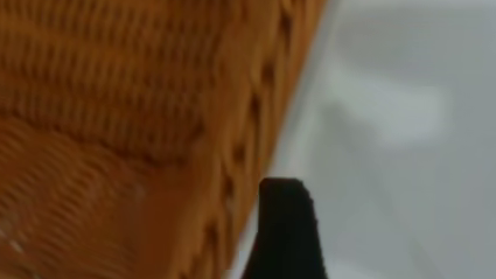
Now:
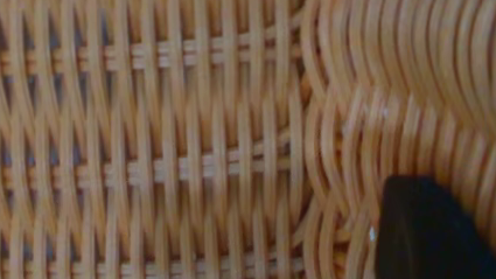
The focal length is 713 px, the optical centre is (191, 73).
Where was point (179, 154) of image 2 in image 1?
out of view
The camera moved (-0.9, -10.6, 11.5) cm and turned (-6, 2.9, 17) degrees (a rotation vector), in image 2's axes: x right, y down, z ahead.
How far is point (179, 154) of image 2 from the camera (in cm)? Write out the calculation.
In image 1: out of view, so can't triangulate
Estimated depth ≈ 16.1 cm
